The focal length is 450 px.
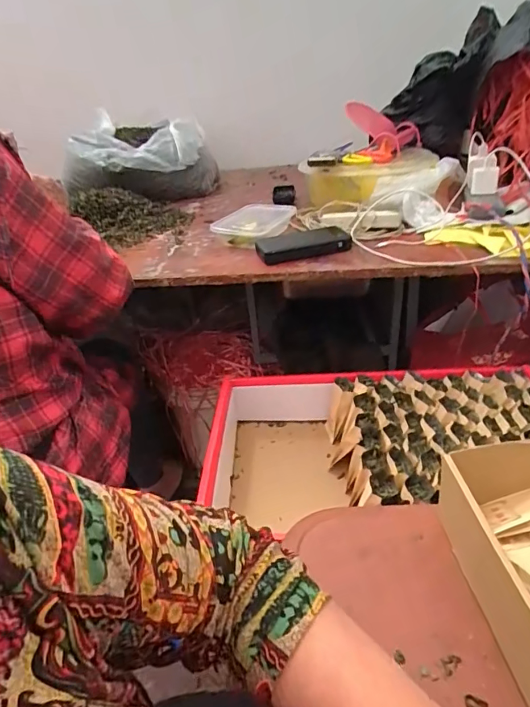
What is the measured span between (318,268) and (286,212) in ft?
0.653

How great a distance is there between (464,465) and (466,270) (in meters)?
0.362

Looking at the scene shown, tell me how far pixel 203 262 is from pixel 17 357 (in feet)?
1.106

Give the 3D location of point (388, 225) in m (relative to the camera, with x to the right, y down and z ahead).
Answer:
(0.221, -0.229, 0.812)

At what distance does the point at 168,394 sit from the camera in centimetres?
112.6

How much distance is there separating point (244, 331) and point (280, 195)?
330mm

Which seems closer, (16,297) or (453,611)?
(453,611)

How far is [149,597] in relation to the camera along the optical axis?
227 millimetres

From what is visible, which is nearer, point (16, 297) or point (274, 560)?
point (274, 560)

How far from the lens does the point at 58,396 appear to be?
0.632 m

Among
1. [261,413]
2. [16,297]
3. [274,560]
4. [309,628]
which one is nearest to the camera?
[309,628]

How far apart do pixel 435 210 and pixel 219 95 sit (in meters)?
0.516

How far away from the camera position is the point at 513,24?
753 mm

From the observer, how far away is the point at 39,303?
0.560m

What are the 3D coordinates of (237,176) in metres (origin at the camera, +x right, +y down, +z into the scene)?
(-0.076, -0.502, 1.280)

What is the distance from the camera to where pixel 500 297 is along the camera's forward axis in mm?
1053

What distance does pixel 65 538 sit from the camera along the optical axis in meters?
0.195

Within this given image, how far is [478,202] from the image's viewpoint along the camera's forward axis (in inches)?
30.76

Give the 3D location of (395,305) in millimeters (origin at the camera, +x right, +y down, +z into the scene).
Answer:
(275, -100, 954)

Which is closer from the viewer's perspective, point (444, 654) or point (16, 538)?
point (16, 538)

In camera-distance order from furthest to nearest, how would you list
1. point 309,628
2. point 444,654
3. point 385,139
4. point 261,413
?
point 385,139, point 261,413, point 444,654, point 309,628

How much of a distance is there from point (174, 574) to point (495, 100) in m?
0.965

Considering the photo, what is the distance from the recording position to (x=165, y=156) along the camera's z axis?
1051mm
